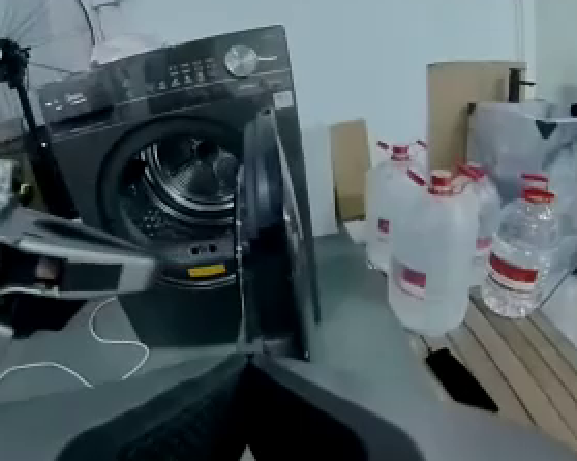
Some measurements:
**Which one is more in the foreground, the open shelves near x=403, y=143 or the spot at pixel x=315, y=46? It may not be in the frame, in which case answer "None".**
None

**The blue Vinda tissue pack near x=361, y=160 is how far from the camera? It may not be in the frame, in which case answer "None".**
None

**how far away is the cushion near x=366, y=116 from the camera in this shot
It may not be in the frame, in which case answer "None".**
None

